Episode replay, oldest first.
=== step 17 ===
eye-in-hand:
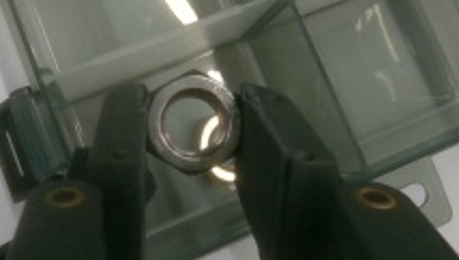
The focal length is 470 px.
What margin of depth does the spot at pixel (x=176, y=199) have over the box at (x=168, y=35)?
Roughly 3.7 cm
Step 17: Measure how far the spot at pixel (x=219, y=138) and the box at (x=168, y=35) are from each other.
Roughly 3.2 cm
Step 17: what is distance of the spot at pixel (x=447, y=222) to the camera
Roughly 17.0 cm
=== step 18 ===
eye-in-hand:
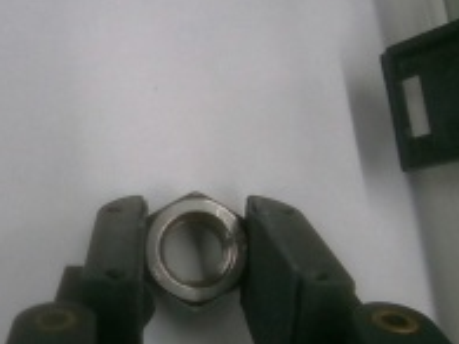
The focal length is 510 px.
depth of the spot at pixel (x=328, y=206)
Roughly 12.0 cm
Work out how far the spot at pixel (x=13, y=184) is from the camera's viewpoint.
Roughly 11.0 cm
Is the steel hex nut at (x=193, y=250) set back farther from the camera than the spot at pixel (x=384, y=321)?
Yes
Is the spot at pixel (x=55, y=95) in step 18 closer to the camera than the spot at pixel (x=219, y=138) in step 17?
No
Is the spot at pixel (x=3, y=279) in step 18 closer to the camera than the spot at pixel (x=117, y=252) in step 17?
No
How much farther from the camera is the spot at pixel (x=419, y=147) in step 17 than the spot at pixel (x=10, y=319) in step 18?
2.1 cm
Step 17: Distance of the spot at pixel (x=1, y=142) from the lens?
Roughly 12.3 cm
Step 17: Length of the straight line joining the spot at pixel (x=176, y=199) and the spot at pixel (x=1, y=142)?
Roughly 5.4 cm
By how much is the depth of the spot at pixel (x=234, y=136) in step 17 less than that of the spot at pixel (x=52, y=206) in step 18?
2.1 cm
